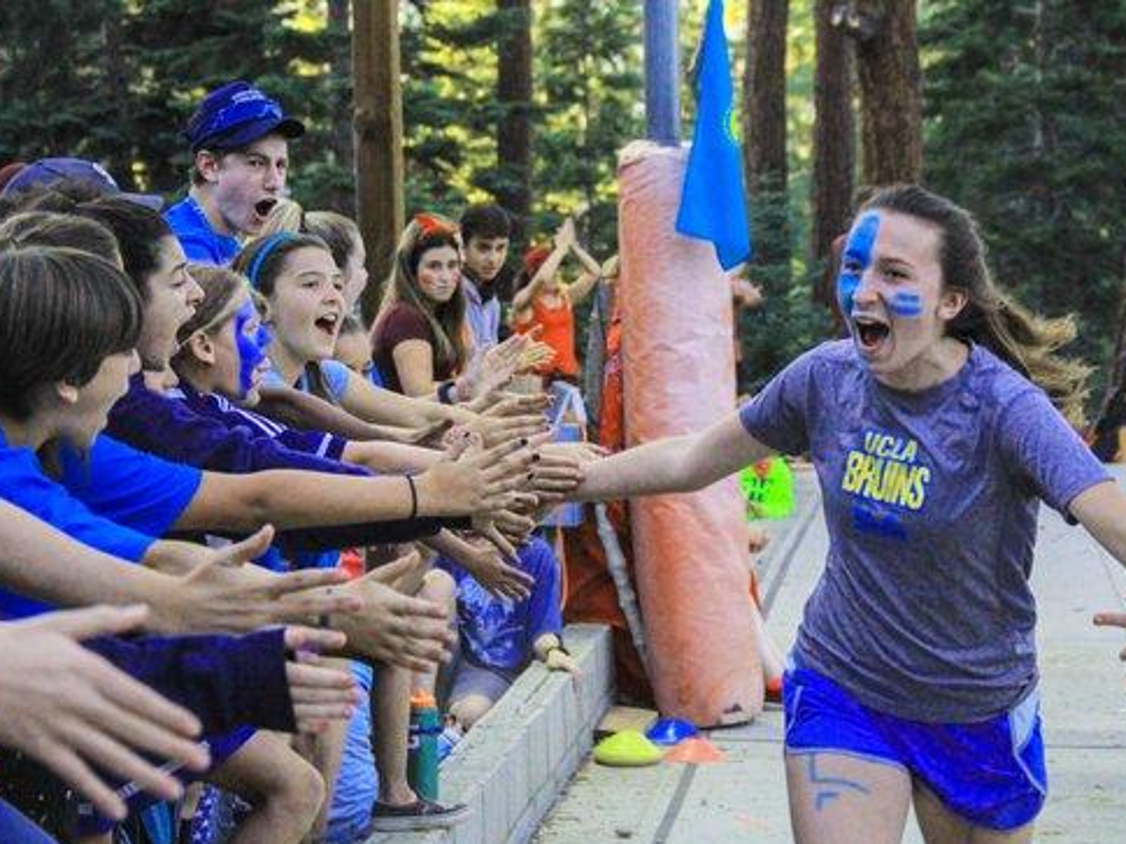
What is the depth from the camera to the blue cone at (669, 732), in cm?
817.2
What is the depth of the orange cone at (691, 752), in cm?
793.0
